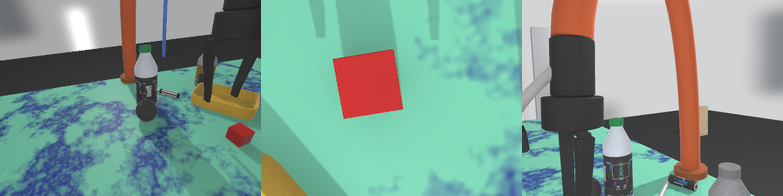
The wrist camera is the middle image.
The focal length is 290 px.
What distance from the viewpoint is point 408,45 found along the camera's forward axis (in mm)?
175

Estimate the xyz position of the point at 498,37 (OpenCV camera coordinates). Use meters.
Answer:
(0.065, -0.037, 0.174)

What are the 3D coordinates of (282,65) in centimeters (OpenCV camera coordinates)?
(-6.6, -2.0, 17.8)

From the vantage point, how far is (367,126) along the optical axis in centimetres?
18.1

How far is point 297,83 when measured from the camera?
17.9 cm

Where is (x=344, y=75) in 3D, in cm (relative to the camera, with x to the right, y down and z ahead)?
(-2.4, -1.2, 14.6)

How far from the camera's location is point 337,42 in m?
0.176

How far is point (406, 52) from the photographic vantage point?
0.176 meters

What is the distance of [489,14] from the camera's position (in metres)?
0.172

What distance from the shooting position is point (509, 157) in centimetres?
18.2

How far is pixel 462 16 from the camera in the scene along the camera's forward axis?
0.173 m

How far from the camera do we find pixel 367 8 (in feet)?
0.568
